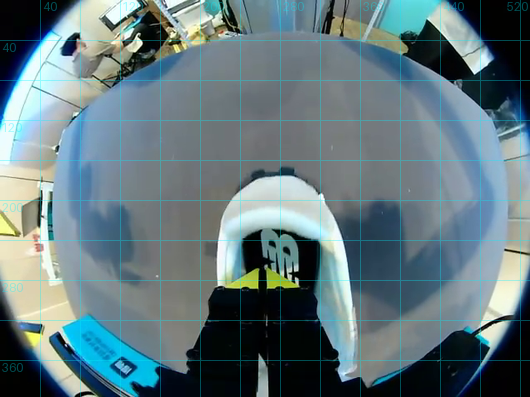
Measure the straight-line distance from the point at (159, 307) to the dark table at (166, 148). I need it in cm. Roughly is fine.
24 centimetres
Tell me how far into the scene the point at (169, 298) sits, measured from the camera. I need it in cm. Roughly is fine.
20 centimetres
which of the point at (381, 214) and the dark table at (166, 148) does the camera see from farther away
the dark table at (166, 148)
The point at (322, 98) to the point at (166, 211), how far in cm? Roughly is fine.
24 centimetres
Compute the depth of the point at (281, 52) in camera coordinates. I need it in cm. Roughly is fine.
19 centimetres
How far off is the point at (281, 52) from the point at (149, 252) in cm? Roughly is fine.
35 centimetres
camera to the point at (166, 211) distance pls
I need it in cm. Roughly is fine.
20 centimetres
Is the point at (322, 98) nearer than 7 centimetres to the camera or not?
no
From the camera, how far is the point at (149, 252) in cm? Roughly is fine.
20 centimetres
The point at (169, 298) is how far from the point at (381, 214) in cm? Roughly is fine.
30 centimetres
